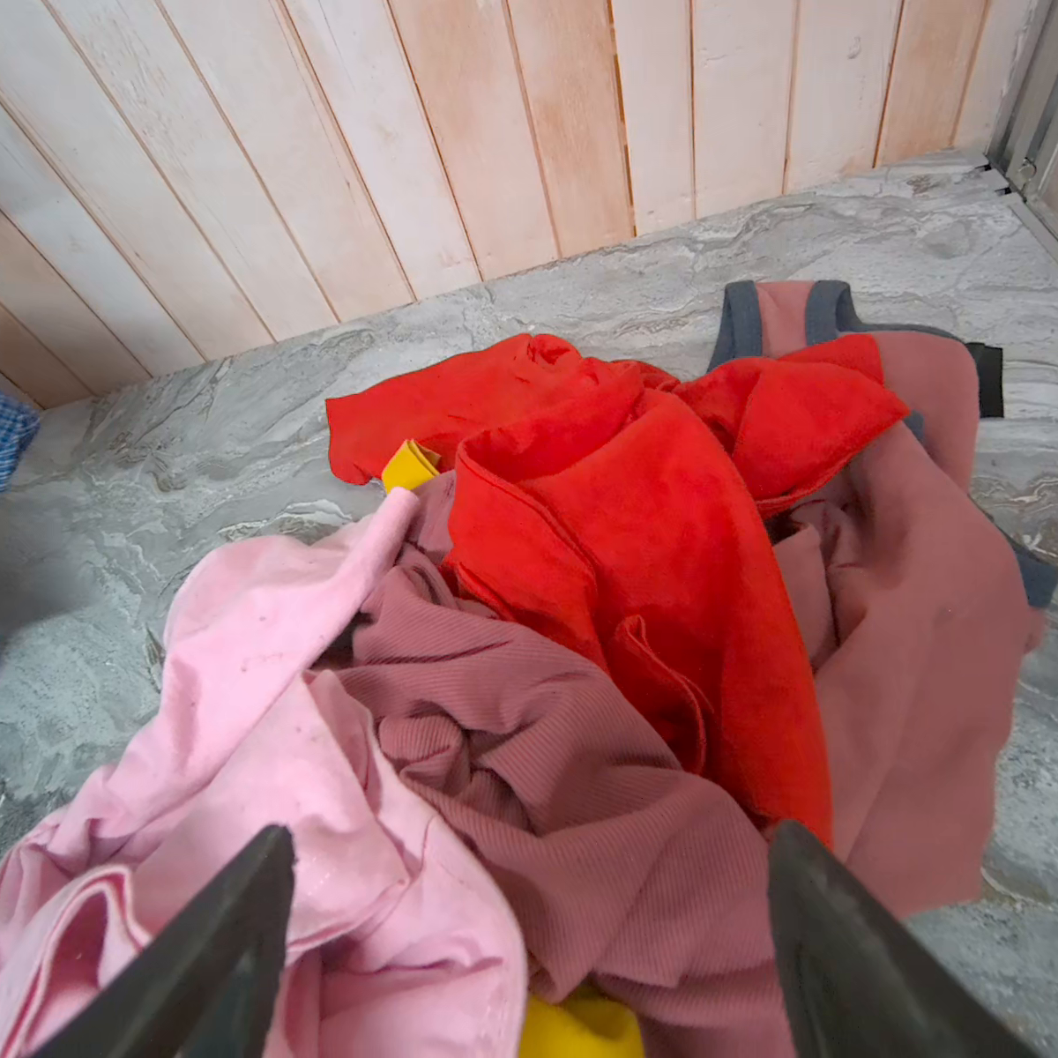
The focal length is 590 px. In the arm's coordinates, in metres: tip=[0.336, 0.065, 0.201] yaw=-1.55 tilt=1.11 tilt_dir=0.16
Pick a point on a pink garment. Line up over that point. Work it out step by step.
Pink garment: at (406, 964)
Where the gripper would land: (612, 903)
Offset right in the image ≈ -0.063 m
Offset up in the image ≈ -0.013 m
Image right, in the arm's axes = (cos(yaw), sin(yaw)) = (cos(-1.55), sin(-1.55)) = (0.021, -1.000)
Image up, in the arm's axes = (-sin(yaw), cos(yaw)) = (1.000, 0.021)
Move = offset right × image right + offset up × image up = -0.063 × (0.021, -1.000) + (-0.013) × (1.000, 0.021) = (-0.014, 0.063) m
Target = tip + move = (0.336, 0.065) + (-0.014, 0.063) = (0.322, 0.128) m
Distance to move = √((-0.014)² + 0.063²) = 0.065 m
Lined up before moving (within 0.02 m)? 0.065 ≥ 0.02, so no
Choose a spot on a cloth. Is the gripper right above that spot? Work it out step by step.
Cloth: at (624, 475)
Where the gripper would land: (612, 903)
Offset right in the image ≈ 0.018 m
Offset up in the image ≈ 0.137 m
Image right, in the arm's axes = (cos(yaw), sin(yaw)) = (cos(-1.55), sin(-1.55)) = (0.021, -1.000)
Image up, in the arm's axes = (-sin(yaw), cos(yaw)) = (1.000, 0.021)
Move = offset right × image right + offset up × image up = 0.018 × (0.021, -1.000) + 0.137 × (1.000, 0.021) = (0.137, -0.015) m
Target = tip + move = (0.336, 0.065) + (0.137, -0.015) = (0.473, 0.050) m
Distance to move = √(0.137² + (-0.015)²) = 0.138 m
Lined up (within 0.02 m)? 0.138 ≥ 0.02, so no
